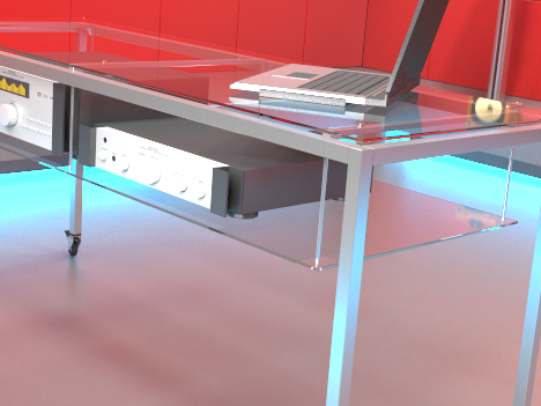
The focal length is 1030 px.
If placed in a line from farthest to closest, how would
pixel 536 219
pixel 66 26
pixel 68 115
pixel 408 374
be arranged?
pixel 536 219 > pixel 66 26 > pixel 408 374 > pixel 68 115

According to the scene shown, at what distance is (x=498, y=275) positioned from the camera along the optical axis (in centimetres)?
313

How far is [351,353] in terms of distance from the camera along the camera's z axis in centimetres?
150

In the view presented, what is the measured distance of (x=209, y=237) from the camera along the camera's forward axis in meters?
3.31

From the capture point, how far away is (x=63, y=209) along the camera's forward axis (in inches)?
138

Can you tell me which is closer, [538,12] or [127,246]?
[127,246]

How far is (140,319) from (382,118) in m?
1.18

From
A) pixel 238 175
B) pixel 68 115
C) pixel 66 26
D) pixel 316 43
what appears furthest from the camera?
pixel 316 43

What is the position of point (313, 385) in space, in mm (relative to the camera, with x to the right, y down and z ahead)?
(96, 403, 2265)

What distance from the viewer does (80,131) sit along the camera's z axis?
198 centimetres

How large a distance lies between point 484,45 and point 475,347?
3171mm

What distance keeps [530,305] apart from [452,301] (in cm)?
101

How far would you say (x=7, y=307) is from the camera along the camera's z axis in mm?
2603

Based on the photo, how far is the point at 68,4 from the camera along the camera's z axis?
15.2 feet

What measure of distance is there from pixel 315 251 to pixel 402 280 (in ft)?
4.80

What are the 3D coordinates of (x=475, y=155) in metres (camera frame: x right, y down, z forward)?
(0.97, -0.23, 4.82)

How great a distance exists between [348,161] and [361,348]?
1138mm

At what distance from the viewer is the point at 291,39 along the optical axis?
5631mm

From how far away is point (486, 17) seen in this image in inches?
212

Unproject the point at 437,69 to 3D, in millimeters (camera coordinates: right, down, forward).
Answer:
(930, -740, 5662)

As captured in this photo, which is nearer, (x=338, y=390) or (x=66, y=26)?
(x=338, y=390)

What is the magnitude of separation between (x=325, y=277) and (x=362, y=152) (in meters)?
1.62

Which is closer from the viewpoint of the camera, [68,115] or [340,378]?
[340,378]
